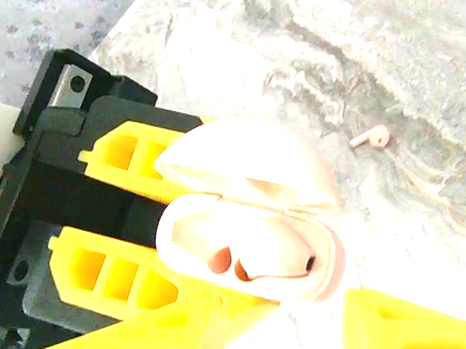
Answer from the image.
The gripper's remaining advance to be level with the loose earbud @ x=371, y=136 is 26.2 centimeters.
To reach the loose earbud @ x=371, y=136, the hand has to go right.
